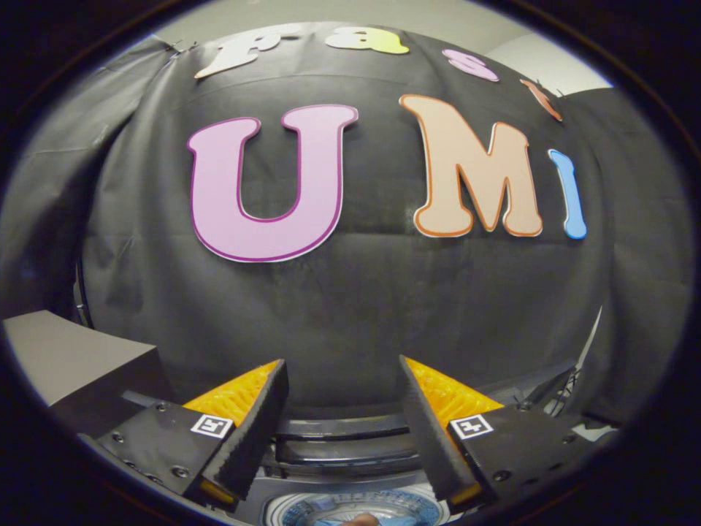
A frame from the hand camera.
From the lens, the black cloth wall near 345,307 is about 28.7 cm away.
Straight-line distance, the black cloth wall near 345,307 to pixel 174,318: 25.8 cm.
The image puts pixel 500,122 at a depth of 28.2 cm.
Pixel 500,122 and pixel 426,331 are 42.0 cm apart.
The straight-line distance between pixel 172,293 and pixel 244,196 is 19.1 cm.
